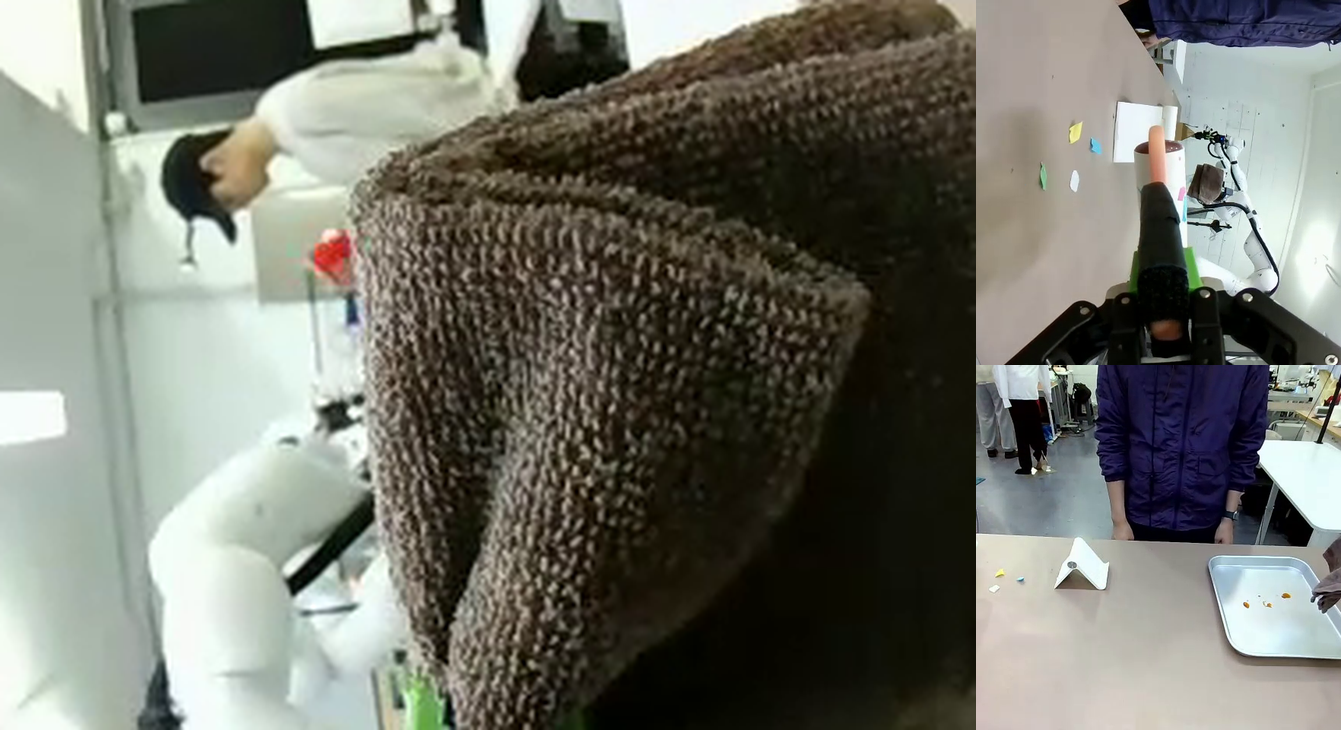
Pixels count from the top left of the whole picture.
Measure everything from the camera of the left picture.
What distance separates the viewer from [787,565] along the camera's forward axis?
133 millimetres

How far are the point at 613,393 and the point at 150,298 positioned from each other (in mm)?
5669

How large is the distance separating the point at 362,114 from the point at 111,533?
326.0 cm

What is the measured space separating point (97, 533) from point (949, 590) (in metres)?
5.251

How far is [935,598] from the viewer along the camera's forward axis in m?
0.134

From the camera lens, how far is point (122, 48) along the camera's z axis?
5697 mm

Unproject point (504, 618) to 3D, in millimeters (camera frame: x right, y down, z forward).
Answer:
(2, 24, 121)

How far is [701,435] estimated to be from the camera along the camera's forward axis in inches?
4.58

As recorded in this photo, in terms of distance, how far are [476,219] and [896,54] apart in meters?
0.045

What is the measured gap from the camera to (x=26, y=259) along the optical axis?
4.655 meters

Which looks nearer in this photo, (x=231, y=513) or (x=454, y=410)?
(x=454, y=410)

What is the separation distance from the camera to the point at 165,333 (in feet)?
18.298

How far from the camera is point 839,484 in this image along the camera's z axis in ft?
0.429

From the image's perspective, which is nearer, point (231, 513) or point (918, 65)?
point (918, 65)

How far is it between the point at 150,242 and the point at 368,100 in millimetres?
3349

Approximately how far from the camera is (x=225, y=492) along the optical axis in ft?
3.573

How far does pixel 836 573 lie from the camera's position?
13.3cm

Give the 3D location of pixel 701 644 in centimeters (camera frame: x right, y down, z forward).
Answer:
(2.3, 2.9, 13.5)

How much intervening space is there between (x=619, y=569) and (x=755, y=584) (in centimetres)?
2.3

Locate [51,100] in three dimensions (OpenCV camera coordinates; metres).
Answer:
(-1.903, -1.190, 5.393)
